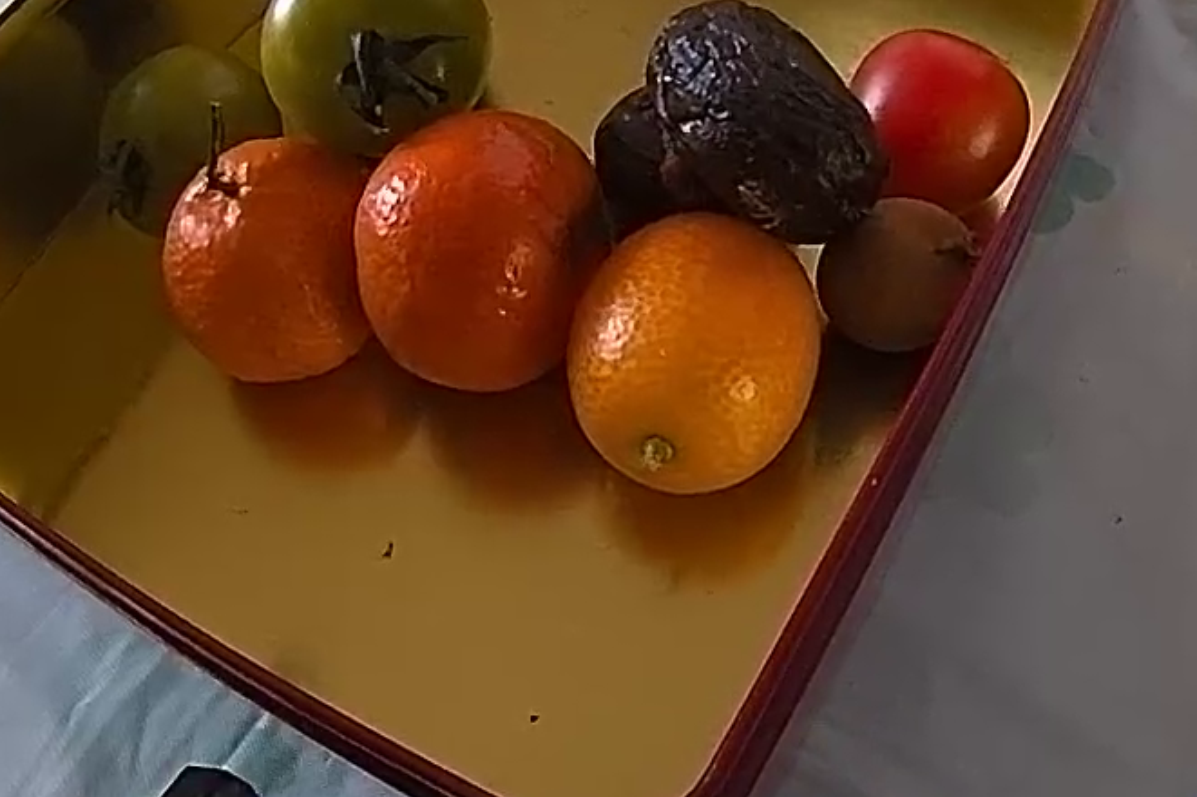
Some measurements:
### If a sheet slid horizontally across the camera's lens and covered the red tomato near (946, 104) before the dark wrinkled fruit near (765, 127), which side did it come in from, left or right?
right

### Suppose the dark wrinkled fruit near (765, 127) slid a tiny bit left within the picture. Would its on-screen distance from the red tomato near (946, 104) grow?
yes

